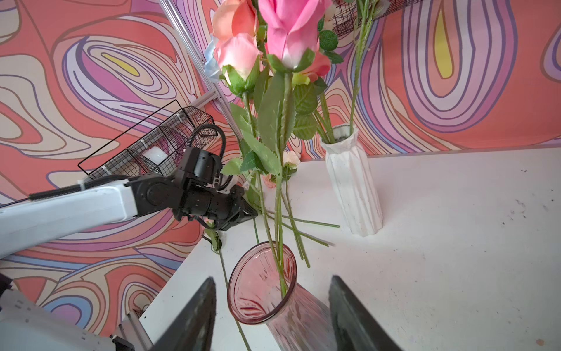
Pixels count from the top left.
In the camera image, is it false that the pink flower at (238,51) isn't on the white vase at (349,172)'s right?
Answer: no
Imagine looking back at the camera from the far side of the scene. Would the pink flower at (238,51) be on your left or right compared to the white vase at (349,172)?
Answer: right
